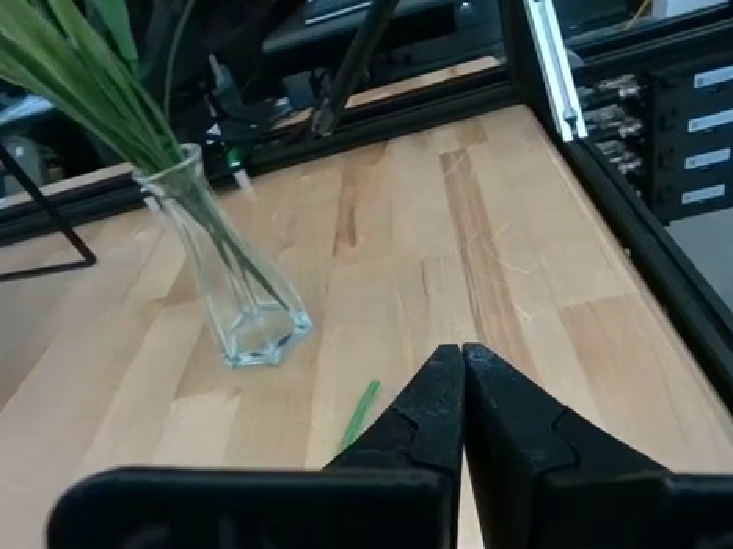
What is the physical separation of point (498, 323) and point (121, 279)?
1.134ft

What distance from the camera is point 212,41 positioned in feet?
0.85

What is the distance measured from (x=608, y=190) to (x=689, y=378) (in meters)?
0.17

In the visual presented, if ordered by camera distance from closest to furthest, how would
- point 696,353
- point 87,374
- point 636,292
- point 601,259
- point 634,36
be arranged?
point 696,353
point 636,292
point 601,259
point 87,374
point 634,36

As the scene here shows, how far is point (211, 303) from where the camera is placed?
31.3 cm

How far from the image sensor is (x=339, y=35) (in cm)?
76.6

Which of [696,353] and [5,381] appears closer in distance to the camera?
[696,353]

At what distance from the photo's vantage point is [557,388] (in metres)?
0.24

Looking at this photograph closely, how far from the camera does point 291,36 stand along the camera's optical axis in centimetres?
78.2

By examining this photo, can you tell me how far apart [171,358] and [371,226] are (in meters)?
0.17

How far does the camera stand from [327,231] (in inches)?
16.68

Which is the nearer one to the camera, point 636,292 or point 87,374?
point 636,292

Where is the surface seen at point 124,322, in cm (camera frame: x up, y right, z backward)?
(-3.8, -18.9, -40.8)

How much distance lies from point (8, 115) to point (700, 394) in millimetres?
2120

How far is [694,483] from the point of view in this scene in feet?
0.11

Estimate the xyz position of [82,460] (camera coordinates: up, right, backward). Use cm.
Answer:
(-10.8, -16.4, -30.1)

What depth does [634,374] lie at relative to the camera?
0.758 ft

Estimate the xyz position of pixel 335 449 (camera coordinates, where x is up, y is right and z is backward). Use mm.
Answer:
(-87, -15, -251)

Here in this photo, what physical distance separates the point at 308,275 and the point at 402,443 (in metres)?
0.32

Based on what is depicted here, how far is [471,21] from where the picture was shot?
2.528 ft

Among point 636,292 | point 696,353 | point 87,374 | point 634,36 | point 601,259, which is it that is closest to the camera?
point 696,353

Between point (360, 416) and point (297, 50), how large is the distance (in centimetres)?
68.2
